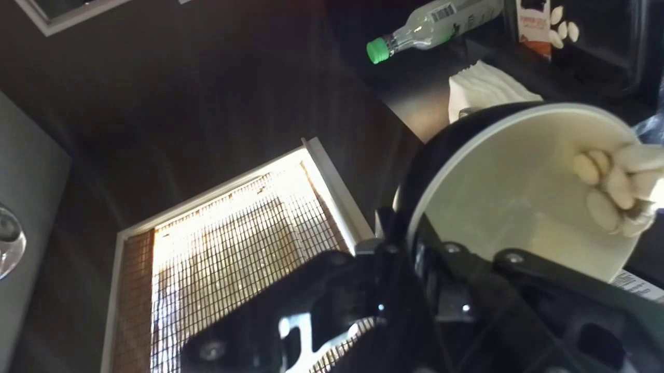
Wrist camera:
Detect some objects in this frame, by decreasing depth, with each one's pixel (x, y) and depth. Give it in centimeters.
window: [178, 272]; 183.1 cm
clear bottle: [431, 25]; 44.2 cm
white napkin: [481, 85]; 43.3 cm
white pumpkin seed: [556, 41]; 38.8 cm
white pumpkin seed: [573, 30]; 36.1 cm
white pumpkin seed: [583, 166]; 18.3 cm
white pumpkin seed: [601, 159]; 17.7 cm
white pumpkin seed: [638, 157]; 16.5 cm

